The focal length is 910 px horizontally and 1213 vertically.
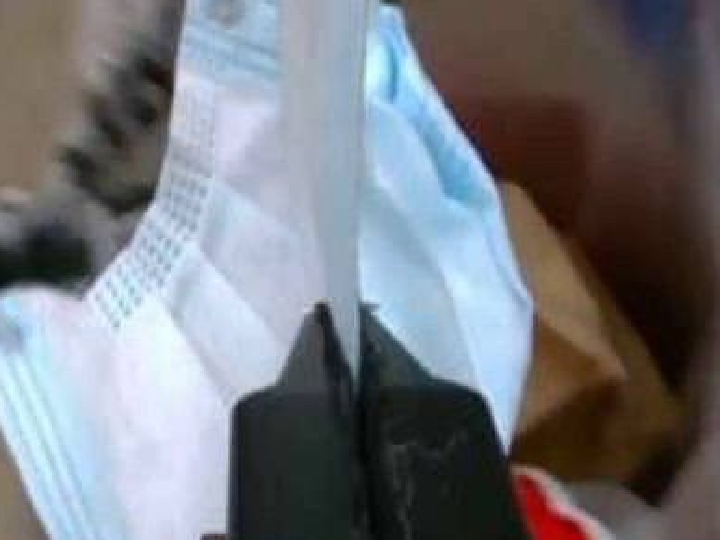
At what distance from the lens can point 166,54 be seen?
0.305m

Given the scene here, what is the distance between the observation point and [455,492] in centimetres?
10.8

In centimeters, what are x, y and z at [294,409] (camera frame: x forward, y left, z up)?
(12.0, 0.9, -1.4)

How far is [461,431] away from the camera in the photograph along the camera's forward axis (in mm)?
117

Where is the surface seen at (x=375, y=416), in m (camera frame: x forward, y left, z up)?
(0.118, -0.002, -0.014)

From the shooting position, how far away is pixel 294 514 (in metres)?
0.106

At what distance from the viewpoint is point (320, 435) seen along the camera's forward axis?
0.117m

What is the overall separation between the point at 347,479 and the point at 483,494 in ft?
0.054

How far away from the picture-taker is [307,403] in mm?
121

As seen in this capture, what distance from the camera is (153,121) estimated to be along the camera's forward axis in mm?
307

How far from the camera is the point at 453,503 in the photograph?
0.349 feet

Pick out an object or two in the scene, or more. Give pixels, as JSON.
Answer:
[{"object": "mask", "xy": [242, 260]}]
